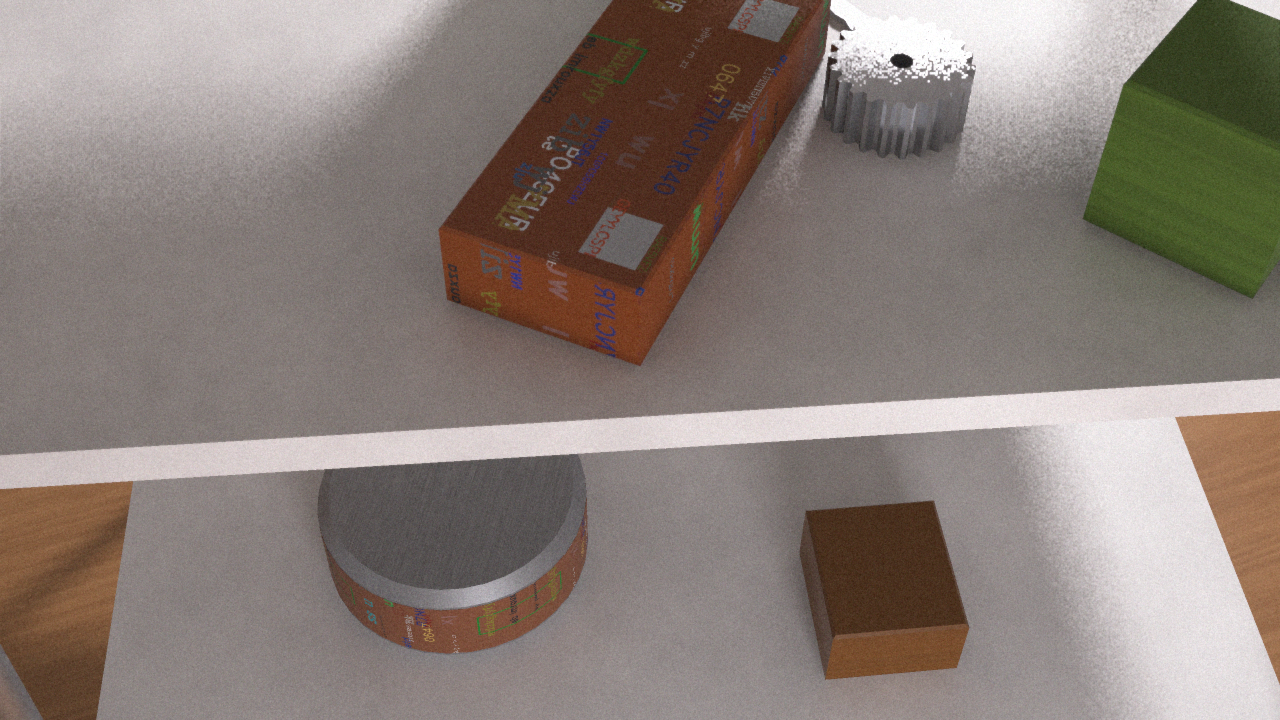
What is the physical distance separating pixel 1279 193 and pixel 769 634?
228mm

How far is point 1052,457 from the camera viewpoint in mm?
554

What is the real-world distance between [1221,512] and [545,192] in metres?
0.53

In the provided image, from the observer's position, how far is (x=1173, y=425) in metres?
0.56

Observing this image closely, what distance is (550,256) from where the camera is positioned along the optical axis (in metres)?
0.34

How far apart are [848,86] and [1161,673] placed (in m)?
0.23

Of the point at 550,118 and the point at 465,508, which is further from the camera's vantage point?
the point at 465,508

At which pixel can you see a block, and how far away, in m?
[882,590], 0.487 m

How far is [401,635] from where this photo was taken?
0.49m

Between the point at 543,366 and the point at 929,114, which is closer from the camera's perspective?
the point at 543,366

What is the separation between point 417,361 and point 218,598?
201mm

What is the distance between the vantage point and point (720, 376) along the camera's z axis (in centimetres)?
34.7

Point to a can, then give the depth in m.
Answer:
(455, 547), 0.485 m

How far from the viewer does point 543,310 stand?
0.35 meters

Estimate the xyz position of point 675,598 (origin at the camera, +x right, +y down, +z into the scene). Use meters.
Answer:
(0.012, 0.077, 0.515)

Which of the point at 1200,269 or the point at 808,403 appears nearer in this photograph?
the point at 808,403

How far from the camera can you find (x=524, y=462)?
506 millimetres

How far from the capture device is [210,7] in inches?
17.02

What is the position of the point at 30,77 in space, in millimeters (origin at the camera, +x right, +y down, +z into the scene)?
(-159, -73, 412)
